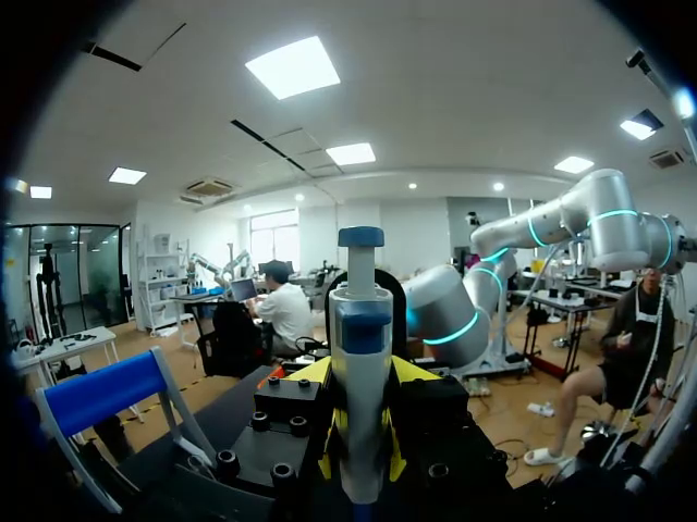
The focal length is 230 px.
Q: Is the surface at (x=542, y=159) at less than 5ft from the camera? Return a boolean.
A: False
Q: Need depth of the surface at (x=278, y=327) from the camera. No need to be exact.
A: Approx. 6ft.
Q: Which has more distance from the camera: the surface at (x=472, y=150) or the surface at (x=467, y=209)?
A: The surface at (x=467, y=209).
Q: Give me the depth of the surface at (x=208, y=110). No need to be exact.
A: Approx. 5ft.
Q: How much distance separates the camera from the surface at (x=251, y=190)? No need to be exact.
A: Approx. 13ft.
Q: what's the real distance the surface at (x=542, y=159) to the surface at (x=208, y=110)
No need to be exact.
A: Approx. 14ft.
